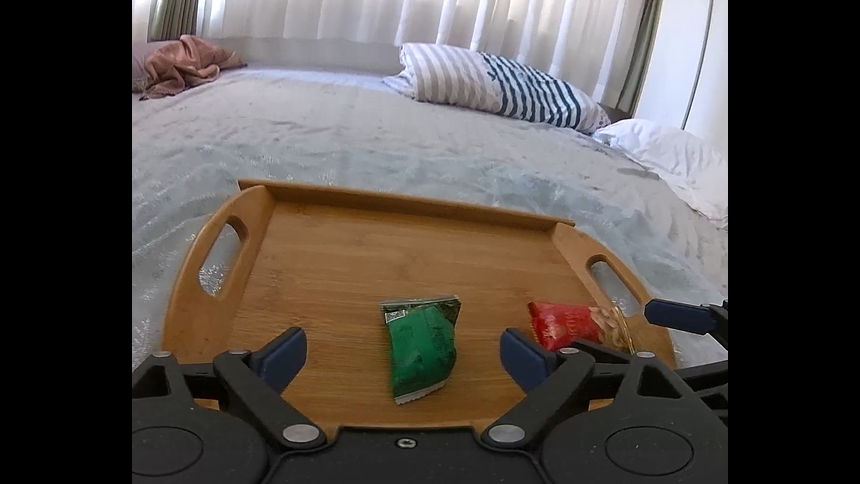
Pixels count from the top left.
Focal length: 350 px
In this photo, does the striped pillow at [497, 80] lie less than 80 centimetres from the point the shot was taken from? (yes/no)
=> no
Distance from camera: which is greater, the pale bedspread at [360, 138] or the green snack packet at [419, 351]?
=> the pale bedspread
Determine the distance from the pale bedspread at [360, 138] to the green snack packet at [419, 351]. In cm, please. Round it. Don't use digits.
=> forty-six centimetres
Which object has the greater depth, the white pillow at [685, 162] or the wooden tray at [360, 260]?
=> the white pillow
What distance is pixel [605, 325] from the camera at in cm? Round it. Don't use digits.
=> twenty-one centimetres
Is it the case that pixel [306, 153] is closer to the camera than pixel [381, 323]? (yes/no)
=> no
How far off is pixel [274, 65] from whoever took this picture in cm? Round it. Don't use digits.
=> one hundred thirty-two centimetres
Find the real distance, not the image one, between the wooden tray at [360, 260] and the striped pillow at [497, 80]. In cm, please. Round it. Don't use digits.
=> one hundred twelve centimetres
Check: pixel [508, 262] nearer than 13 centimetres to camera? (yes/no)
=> no
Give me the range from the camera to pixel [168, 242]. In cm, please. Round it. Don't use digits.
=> twenty-two centimetres
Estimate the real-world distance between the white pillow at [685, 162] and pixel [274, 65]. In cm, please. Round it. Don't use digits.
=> one hundred seventy-one centimetres
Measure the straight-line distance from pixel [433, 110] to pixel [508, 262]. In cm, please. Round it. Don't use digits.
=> seventy-five centimetres
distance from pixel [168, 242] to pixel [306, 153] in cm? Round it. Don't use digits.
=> twenty-seven centimetres
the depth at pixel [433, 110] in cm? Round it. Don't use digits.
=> ninety-six centimetres
